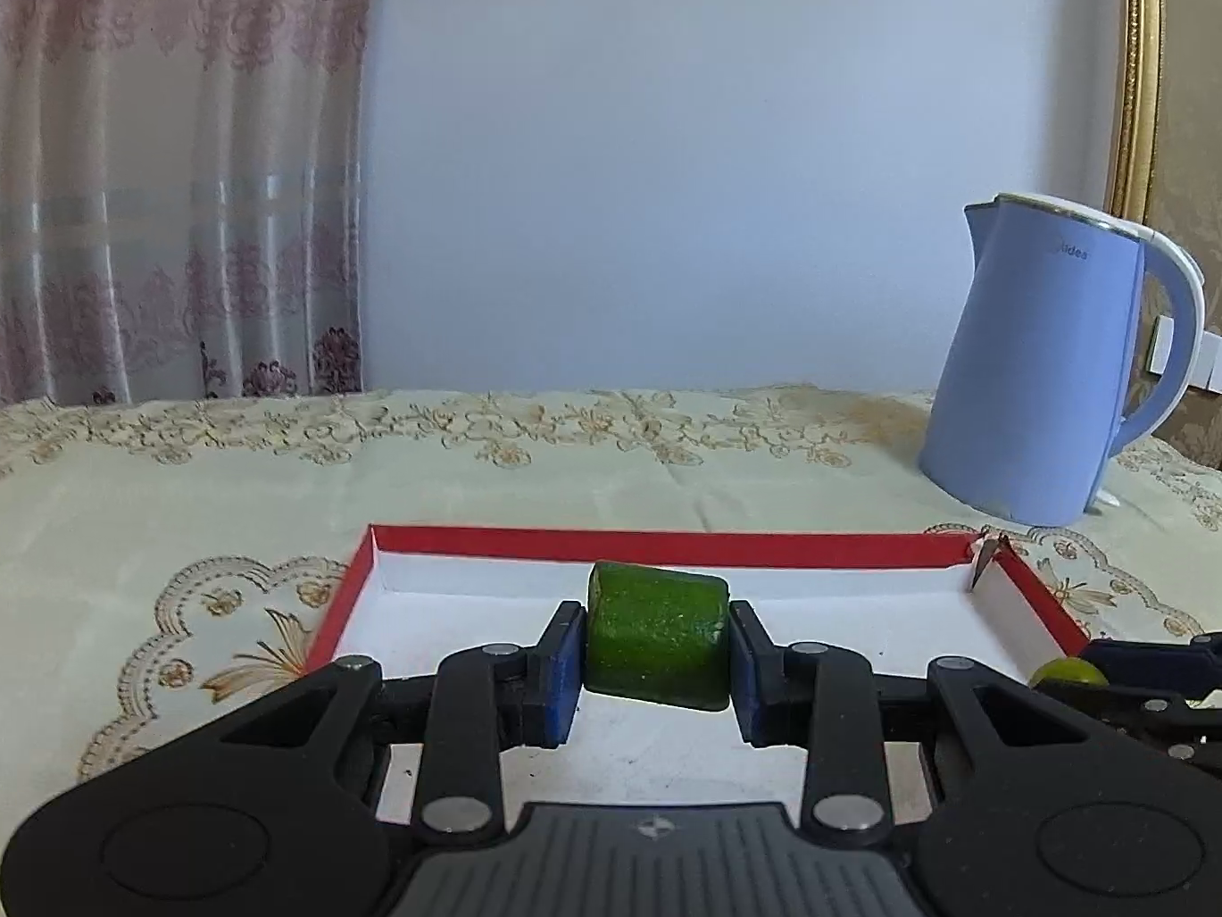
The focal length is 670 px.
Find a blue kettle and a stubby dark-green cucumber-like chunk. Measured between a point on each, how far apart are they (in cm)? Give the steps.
Blue kettle: at (1024, 429), depth ≈ 42.5 cm
Stubby dark-green cucumber-like chunk: at (657, 627), depth ≈ 13.5 cm
Offset in the image plane ≈ 26.8 cm
Depth offset = 42.5 - 13.5 = 29.0 cm
Distance = √(offset in the image plane² + depth offset²) = √(26.8² + 29.0²) = 39.5 cm
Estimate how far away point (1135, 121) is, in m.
0.677
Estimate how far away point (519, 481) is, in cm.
41.0
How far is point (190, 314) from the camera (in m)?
0.776
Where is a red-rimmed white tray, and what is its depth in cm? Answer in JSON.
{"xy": [419, 595], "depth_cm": 29.3}
